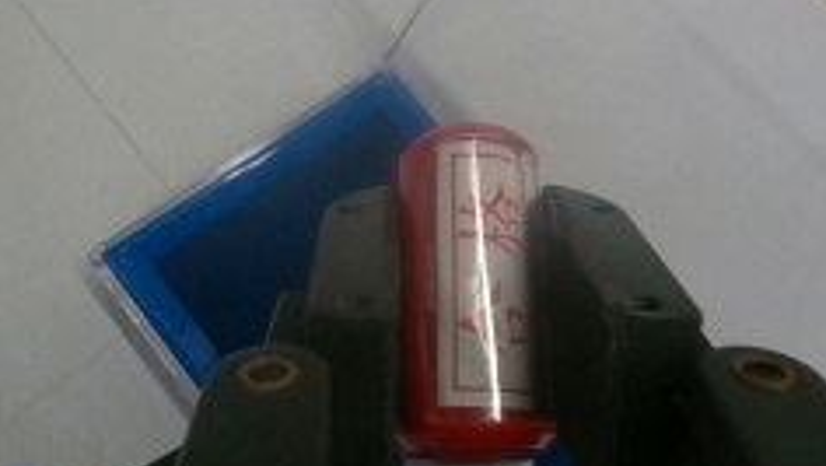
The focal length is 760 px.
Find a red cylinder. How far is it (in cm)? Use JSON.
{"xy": [467, 166], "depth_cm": 9.7}
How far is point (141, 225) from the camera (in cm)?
16.9
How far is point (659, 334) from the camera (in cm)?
7.2
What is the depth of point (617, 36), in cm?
22.8
